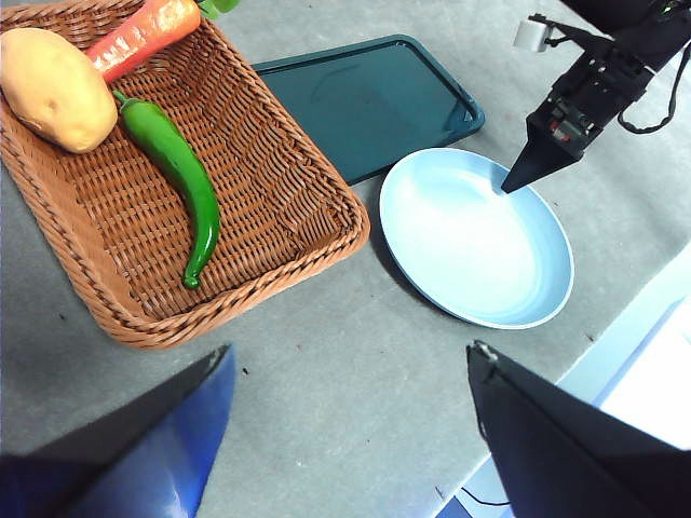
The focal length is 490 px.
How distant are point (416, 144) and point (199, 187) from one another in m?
0.247

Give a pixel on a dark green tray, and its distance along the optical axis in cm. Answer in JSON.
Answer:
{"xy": [367, 97], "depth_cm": 53.2}

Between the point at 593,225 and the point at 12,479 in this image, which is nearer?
the point at 12,479

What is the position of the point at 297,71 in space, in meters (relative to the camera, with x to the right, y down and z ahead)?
(-0.059, -0.198, 0.518)

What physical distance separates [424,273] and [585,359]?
0.595 feet

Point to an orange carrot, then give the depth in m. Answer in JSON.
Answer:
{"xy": [141, 32], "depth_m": 0.391}

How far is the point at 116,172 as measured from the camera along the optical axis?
0.378 meters

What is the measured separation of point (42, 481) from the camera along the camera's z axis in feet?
0.199

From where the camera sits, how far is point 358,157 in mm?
481

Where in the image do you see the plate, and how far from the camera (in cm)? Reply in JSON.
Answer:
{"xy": [475, 243], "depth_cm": 47.2}

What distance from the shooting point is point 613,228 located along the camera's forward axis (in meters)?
0.554

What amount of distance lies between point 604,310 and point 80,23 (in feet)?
1.734

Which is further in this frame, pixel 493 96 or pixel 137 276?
pixel 493 96

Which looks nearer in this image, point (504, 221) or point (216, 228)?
point (216, 228)

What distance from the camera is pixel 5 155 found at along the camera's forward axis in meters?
0.301

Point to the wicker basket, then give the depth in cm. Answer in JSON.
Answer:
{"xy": [314, 189], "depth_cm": 38.4}

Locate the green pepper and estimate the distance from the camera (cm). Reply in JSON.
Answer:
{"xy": [178, 174], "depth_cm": 36.7}

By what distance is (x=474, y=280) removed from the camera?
1.468 ft

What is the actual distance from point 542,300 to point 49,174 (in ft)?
1.325

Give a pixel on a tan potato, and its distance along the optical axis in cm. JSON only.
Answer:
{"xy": [49, 87], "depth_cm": 32.9}

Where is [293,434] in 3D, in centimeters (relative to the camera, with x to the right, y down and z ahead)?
(-4.1, 11.8, 33.1)

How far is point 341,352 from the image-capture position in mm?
372

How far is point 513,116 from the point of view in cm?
60.8
